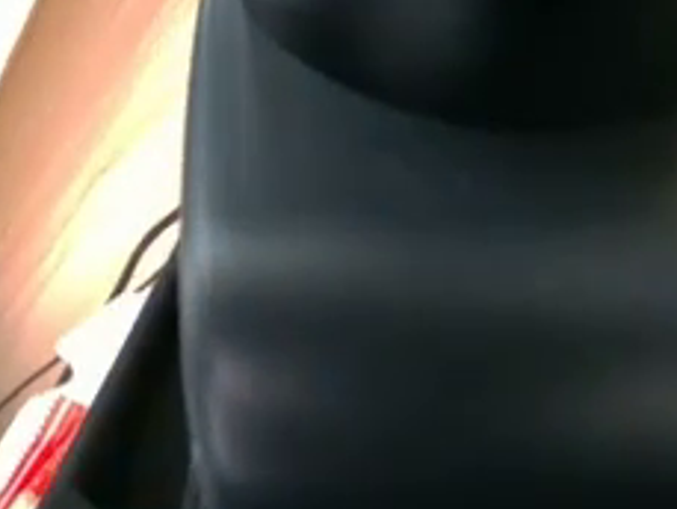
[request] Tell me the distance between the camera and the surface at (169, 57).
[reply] approx. 0.475 m
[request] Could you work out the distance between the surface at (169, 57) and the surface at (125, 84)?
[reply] approx. 0.029 m
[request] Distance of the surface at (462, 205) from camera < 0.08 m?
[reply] yes
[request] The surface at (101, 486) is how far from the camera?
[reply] approx. 0.085 m
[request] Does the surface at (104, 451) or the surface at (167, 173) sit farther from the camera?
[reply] the surface at (167, 173)
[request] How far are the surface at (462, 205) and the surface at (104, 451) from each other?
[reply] approx. 0.048 m
